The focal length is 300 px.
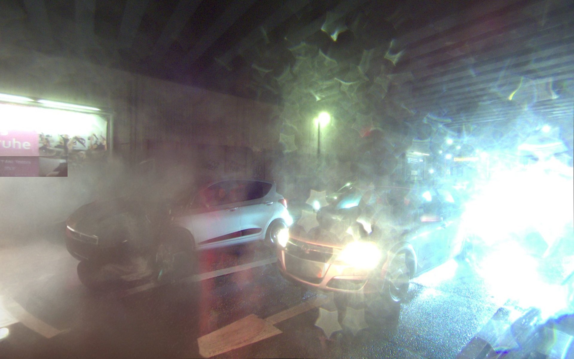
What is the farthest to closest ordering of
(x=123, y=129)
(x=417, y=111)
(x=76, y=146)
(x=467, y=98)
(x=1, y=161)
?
(x=417, y=111), (x=467, y=98), (x=123, y=129), (x=76, y=146), (x=1, y=161)

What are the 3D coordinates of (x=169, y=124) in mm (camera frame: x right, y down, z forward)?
(-4223, -1832, 11014)

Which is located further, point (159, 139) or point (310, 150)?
point (310, 150)

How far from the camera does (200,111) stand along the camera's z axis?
11.9 m

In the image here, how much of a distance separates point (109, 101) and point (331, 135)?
37.5ft

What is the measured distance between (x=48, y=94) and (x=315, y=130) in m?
11.6

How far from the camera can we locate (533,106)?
15949 millimetres

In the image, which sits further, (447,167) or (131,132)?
(447,167)

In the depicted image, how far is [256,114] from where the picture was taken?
1367cm

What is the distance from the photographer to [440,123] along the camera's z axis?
21.8 m

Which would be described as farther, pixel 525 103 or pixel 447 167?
pixel 447 167

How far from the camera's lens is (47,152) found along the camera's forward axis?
856cm

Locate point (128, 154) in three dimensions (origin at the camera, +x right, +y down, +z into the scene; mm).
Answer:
(-5278, -693, 10106)

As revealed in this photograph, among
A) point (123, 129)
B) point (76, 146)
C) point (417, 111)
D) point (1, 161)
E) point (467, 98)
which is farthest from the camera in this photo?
point (417, 111)

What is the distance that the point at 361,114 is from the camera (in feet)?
61.6

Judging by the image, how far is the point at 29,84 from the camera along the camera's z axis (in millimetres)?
8354

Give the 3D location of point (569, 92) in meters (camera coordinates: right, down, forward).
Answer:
(12.82, -3.60, 13.30)

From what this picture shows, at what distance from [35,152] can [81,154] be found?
1.10m

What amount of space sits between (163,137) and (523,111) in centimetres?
1949

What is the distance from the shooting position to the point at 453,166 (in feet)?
67.0

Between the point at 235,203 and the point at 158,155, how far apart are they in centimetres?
634

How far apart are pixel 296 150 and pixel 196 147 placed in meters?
5.58

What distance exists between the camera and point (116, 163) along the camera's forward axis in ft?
32.4
